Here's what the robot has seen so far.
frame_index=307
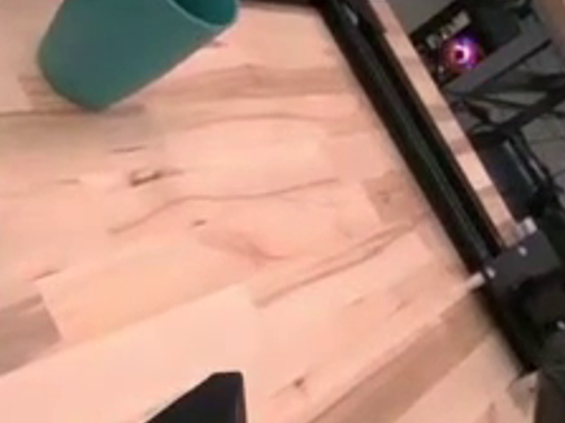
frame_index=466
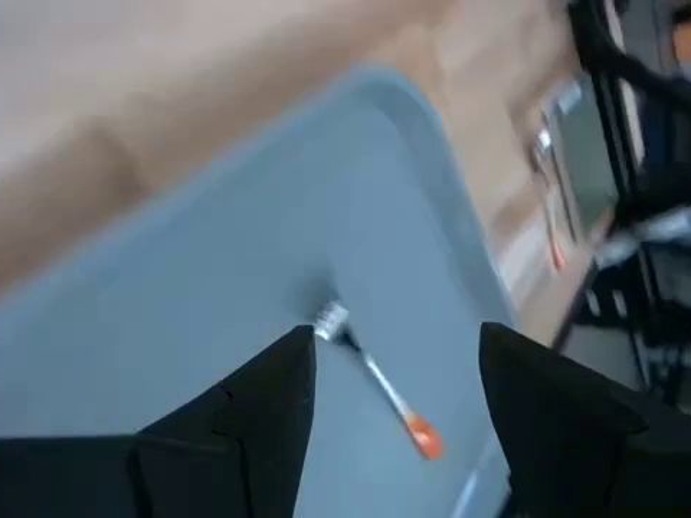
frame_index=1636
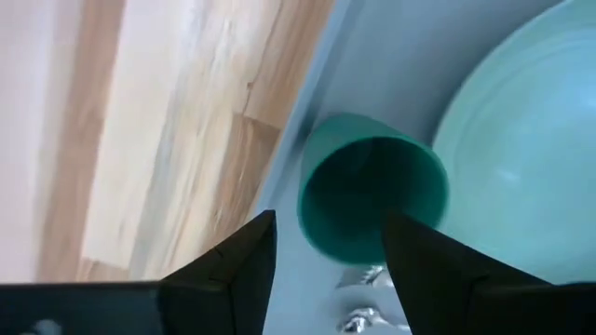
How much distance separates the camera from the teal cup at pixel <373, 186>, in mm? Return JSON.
{"result_mm": 232}
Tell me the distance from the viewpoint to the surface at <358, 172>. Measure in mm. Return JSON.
{"result_mm": 253}
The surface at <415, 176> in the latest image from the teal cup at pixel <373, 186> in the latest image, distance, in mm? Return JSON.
{"result_mm": 51}
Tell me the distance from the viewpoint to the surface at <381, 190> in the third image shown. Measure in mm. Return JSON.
{"result_mm": 222}
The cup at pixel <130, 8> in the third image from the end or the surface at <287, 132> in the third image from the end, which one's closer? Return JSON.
{"result": "cup at pixel <130, 8> in the third image from the end"}
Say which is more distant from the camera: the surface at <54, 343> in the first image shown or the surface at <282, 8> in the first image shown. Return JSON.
{"result": "surface at <282, 8> in the first image shown"}
